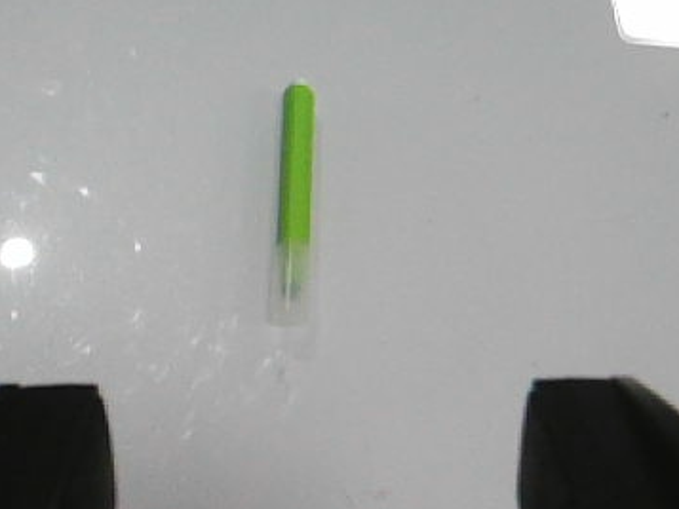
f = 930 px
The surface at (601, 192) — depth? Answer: It's 45.9 centimetres away.
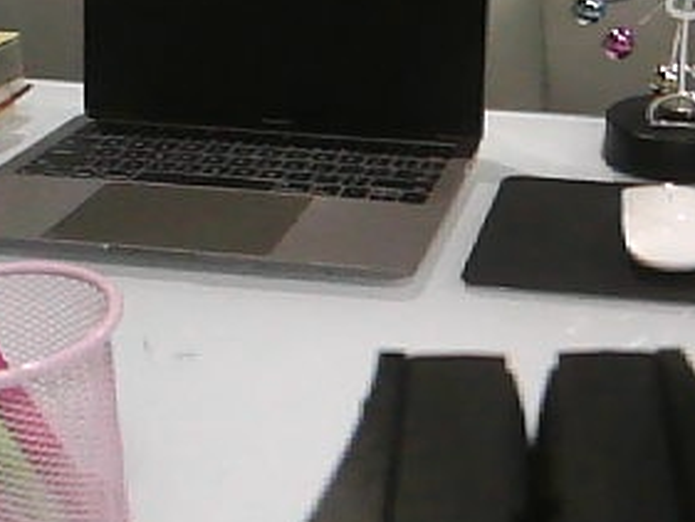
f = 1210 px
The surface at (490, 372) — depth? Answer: It's 11.3 centimetres away.
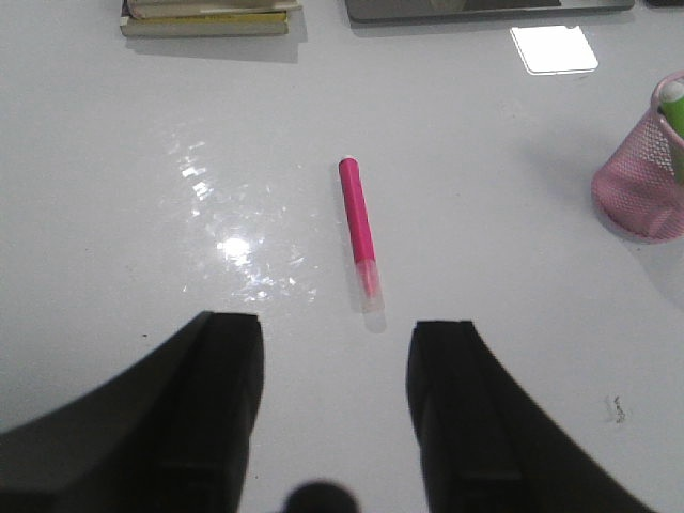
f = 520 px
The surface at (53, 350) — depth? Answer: It's 34.2 centimetres away.
